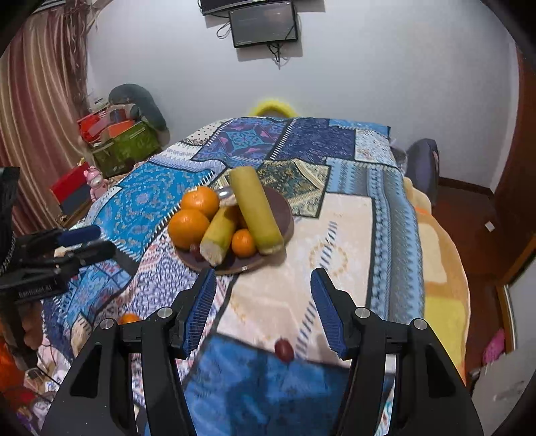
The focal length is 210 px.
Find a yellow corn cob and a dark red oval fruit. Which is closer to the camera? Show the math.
Yellow corn cob: at (254, 205), depth: about 25.4 cm
Dark red oval fruit: at (283, 350), depth: about 18.7 cm
Depths: 18.7 < 25.4
Answer: dark red oval fruit
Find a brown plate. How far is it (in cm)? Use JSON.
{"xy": [231, 265], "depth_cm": 27.1}
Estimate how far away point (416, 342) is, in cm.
5.1
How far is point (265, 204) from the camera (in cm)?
25.7
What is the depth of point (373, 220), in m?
0.303
